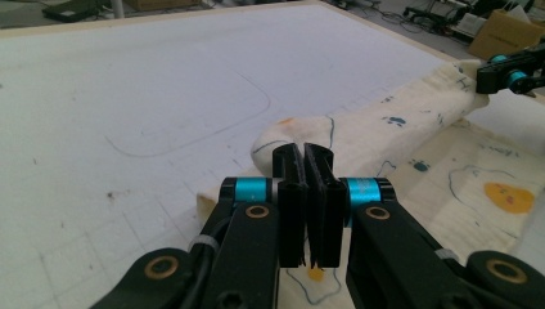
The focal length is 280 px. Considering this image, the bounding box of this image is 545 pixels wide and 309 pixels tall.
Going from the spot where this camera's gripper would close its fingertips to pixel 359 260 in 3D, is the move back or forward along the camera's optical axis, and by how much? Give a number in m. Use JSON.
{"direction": "back", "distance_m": 0.041}

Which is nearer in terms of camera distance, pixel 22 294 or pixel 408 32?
pixel 22 294

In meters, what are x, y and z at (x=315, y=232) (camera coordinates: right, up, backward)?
(0.013, -0.023, -0.083)

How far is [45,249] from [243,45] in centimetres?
29.5

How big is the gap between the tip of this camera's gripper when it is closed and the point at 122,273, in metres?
0.101

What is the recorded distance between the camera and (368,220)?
0.223ft

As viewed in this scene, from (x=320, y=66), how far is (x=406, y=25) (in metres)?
3.144

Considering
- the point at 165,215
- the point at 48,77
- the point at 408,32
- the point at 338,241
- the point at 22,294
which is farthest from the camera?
the point at 408,32

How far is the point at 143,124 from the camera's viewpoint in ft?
0.715

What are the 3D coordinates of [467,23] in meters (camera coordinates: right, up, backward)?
(1.926, 1.294, -2.739)

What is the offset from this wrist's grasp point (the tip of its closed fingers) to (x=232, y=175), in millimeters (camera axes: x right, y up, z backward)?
(-38, -7, -81)

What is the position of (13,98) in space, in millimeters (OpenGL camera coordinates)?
(-201, 43, -214)

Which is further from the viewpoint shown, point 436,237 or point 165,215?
point 436,237

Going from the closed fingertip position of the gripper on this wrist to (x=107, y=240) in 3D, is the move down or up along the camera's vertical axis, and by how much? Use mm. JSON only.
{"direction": "down", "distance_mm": 38}

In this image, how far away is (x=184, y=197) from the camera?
0.175 meters

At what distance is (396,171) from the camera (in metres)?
0.225

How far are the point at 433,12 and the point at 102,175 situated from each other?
3.868 m

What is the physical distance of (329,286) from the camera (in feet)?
0.488

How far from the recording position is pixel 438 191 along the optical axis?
0.217m

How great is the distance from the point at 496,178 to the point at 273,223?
262 mm

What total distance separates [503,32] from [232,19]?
290.9 centimetres

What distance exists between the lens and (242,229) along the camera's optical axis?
6.4cm

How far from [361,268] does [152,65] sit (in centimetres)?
28.5

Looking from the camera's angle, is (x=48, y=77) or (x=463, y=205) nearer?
(x=463, y=205)

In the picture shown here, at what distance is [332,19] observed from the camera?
502mm

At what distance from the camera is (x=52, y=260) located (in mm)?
135

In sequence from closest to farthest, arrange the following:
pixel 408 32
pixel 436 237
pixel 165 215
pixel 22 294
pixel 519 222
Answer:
1. pixel 22 294
2. pixel 165 215
3. pixel 436 237
4. pixel 519 222
5. pixel 408 32
